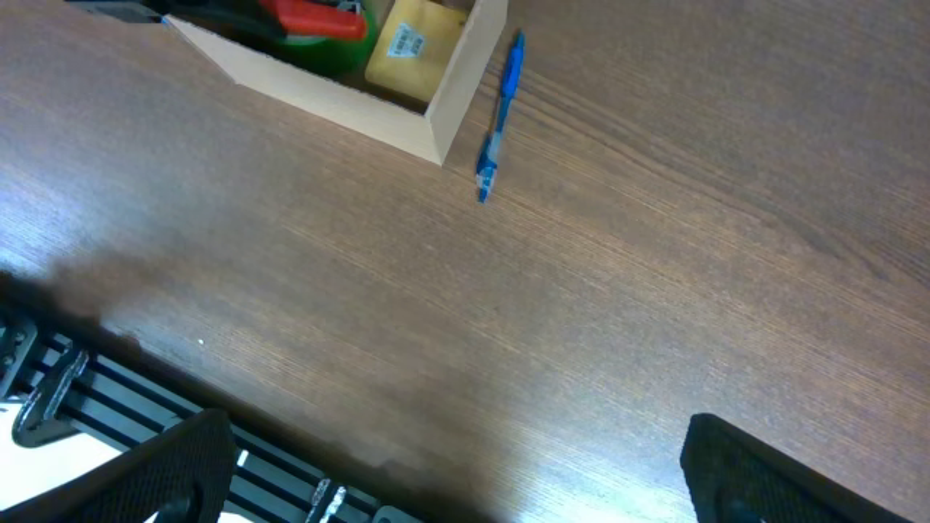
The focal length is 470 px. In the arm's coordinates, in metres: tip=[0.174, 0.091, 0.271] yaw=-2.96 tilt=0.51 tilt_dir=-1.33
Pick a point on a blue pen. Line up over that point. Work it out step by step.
Blue pen: at (486, 169)
Going straight down, the gripper lands at: (473, 332)
Offset right in the picture ≈ 0.009 m
Offset up in the picture ≈ 0.132 m
Picture right, in the arm's axes = (cos(yaw), sin(yaw)) = (cos(-2.96), sin(-2.96)) = (-0.984, -0.181)
Picture up, in the arm's axes = (-sin(yaw), cos(yaw)) = (0.181, -0.984)
Move = offset right × picture right + offset up × picture up = 0.009 × (-0.984, -0.181) + 0.132 × (0.181, -0.984) = (0.015, -0.132) m
Goal = tip + move = (0.174, 0.091) + (0.015, -0.132) = (0.189, -0.041) m
Distance to move = √(0.015² + (-0.132)²) = 0.133 m
Lined up before the move (within 0.02 m)? 0.133 ≥ 0.02, so no
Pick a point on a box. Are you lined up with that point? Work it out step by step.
Box: at (417, 131)
Going straight down, the gripper lands at: (473, 332)
Offset right in the picture ≈ -0.038 m
Offset up in the picture ≈ 0.140 m
Picture right, in the arm's axes = (cos(yaw), sin(yaw)) = (cos(-2.96), sin(-2.96)) = (-0.984, -0.181)
Picture up, in the arm's axes = (-sin(yaw), cos(yaw)) = (0.181, -0.984)
Move = offset right × picture right + offset up × picture up = -0.038 × (-0.984, -0.181) + 0.140 × (0.181, -0.984) = (0.063, -0.131) m
Goal = tip + move = (0.174, 0.091) + (0.063, -0.131) = (0.237, -0.040) m
Distance to move = √(0.063² + (-0.131)²) = 0.145 m
Lined up (within 0.02 m)? 0.145 ≥ 0.02, so no
